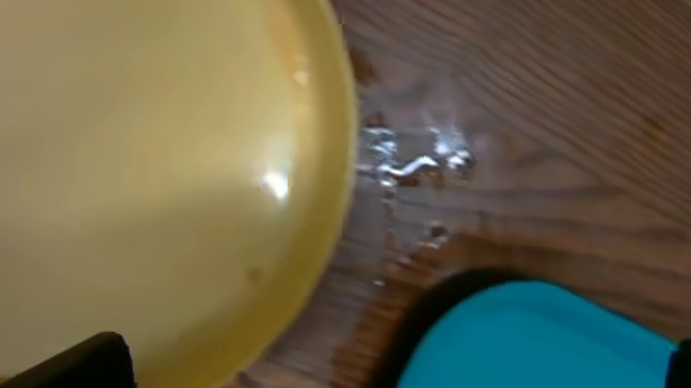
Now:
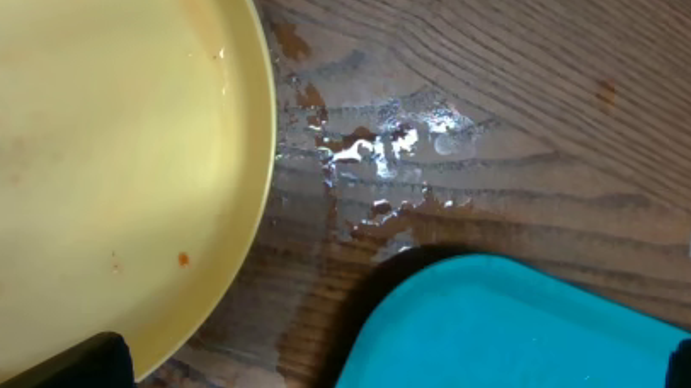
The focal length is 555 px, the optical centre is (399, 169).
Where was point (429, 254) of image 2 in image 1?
[482, 278]
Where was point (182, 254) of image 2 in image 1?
[254, 267]
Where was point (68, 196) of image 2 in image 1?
[149, 207]
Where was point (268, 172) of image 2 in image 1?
[345, 187]
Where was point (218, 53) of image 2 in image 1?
[296, 70]
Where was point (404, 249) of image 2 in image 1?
[456, 272]
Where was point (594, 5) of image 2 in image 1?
[645, 45]
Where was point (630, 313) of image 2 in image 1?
[666, 344]
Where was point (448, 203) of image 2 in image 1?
[500, 229]
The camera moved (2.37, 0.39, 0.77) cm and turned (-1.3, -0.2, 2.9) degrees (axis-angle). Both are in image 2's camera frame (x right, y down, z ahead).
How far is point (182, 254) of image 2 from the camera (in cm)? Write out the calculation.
In image 1: (254, 267)
Lens distortion: small
With the camera's turn undone = (254, 267) rotated by (1.3, 0.2, -2.9) degrees = (261, 261)
Disparity in x = 261 − 182 = 79 px
Pixels from centre = 261 − 399 = -138 px
Depth = (focal length × move right − pixels from centre × move ahead) / disparity = (555 × 2.37 − (-138) × 0.77) / 79 = (1315.35 − (-106.26)) / 79 = 1421.61 / 79 = 18.0 cm
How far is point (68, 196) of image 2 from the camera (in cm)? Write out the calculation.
In image 1: (149, 207)
Lens distortion: small
With the camera's turn undone = (149, 207) rotated by (1.3, 0.2, -2.9) degrees = (154, 207)
Disparity in x = 154 − 68 = 86 px
Pixels from centre = 154 − 399 = -245 px
Depth = (focal length × move right − pixels from centre × move ahead) / disparity = (555 × 2.37 − (-245) × 0.77) / 86 = (1315.35 − (-188.65)) / 86 = 1504 / 86 = 17.5 cm
